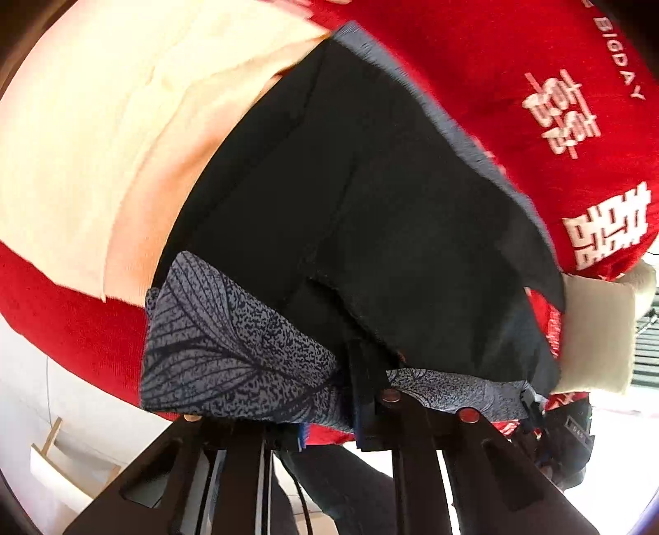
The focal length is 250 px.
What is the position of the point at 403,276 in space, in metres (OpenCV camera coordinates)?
(0.055, -0.003, 0.189)

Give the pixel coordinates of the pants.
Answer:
(350, 197)

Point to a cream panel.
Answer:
[82, 144]

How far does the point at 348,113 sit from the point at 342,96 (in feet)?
0.073

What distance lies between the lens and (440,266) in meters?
0.212

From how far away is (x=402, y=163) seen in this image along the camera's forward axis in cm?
20.3

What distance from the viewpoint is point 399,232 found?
7.50 inches

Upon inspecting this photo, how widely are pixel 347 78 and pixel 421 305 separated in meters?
0.223

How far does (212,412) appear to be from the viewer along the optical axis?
0.199 ft

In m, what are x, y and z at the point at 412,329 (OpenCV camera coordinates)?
(0.063, 0.039, 0.189)

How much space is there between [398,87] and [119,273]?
1.019 feet

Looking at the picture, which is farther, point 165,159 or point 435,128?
point 435,128

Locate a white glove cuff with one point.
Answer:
(597, 329)

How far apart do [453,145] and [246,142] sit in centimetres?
28.0

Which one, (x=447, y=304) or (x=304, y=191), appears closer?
(x=304, y=191)

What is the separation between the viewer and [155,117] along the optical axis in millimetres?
113

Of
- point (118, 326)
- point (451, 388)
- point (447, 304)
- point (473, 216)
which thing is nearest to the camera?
point (118, 326)

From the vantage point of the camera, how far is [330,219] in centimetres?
16.2

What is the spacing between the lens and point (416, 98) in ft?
0.767

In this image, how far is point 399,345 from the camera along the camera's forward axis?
0.182 metres
